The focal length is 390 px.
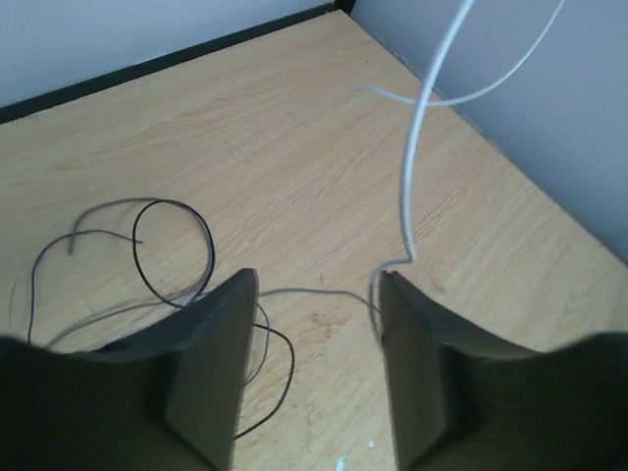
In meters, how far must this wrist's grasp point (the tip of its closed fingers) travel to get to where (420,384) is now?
0.08

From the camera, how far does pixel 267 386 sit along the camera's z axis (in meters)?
0.34

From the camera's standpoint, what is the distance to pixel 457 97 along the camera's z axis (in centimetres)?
70.2

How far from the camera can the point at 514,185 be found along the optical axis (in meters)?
0.60

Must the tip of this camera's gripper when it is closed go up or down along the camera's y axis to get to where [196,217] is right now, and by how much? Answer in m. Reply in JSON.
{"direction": "up", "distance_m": 0.038}

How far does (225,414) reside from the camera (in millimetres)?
96

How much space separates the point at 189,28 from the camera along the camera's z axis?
0.52 metres

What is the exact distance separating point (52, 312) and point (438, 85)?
0.69m

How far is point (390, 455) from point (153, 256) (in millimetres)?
287

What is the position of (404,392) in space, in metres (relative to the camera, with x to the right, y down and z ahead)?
(0.022, 0.038, 0.093)

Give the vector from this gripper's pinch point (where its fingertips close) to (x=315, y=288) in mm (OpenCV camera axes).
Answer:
(7, 37, 253)

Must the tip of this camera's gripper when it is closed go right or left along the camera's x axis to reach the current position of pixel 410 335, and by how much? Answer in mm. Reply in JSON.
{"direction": "right", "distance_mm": 28}

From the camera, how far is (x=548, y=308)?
1.640ft

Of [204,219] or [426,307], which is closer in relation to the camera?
[426,307]

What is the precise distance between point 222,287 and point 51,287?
0.922 ft

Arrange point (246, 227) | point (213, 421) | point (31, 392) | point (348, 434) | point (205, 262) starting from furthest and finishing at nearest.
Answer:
point (246, 227)
point (205, 262)
point (348, 434)
point (213, 421)
point (31, 392)

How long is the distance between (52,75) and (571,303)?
2.303 feet

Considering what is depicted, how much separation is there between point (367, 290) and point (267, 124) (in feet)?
0.81

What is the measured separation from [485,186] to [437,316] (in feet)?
1.77

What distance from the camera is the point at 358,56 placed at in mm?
631

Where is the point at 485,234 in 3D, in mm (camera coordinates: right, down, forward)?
(235, -3, 528)

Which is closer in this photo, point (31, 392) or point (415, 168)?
point (31, 392)

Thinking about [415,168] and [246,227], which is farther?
[415,168]

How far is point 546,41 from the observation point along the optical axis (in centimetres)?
56.7

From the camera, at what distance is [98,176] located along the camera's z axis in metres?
0.38

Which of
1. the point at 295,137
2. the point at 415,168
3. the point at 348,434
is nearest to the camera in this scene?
the point at 348,434

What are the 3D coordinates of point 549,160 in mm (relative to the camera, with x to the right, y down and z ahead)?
(406, -132, 658)
